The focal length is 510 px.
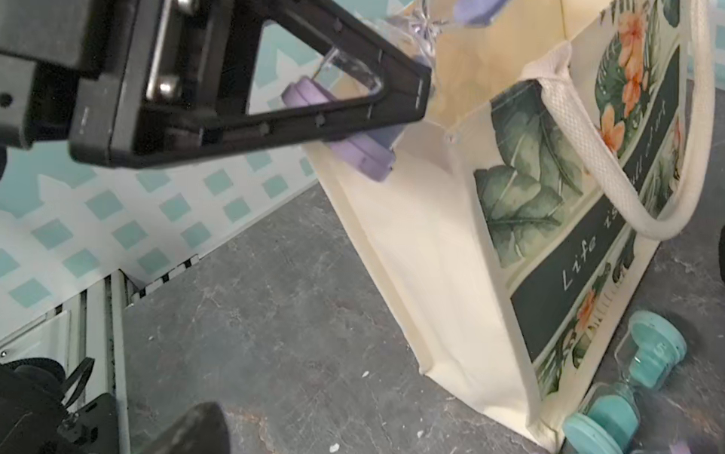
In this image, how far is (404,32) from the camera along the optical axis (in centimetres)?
16.2

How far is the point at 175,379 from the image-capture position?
58.1 centimetres

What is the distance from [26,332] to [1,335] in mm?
31

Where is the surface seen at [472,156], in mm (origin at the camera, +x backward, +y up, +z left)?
(-228, 31, -52)

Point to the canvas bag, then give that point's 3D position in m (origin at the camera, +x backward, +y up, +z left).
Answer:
(447, 264), at (-0.291, -0.019, -0.050)

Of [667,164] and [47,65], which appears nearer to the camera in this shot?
[47,65]

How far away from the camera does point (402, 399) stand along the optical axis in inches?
17.60

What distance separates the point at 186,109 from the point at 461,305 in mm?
215

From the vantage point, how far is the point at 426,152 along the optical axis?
23.7 centimetres

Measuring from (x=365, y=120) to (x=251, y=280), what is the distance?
516mm

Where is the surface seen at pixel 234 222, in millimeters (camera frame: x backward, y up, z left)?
(-806, 13, 176)

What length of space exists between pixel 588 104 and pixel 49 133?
0.232m

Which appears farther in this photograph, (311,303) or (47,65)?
(311,303)

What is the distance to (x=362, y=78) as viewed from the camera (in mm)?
153

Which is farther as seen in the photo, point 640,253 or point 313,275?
point 313,275

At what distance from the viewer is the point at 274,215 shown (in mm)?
720

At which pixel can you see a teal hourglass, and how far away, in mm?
[634, 373], 356 mm

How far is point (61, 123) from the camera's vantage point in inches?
5.43

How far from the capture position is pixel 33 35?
0.403 feet
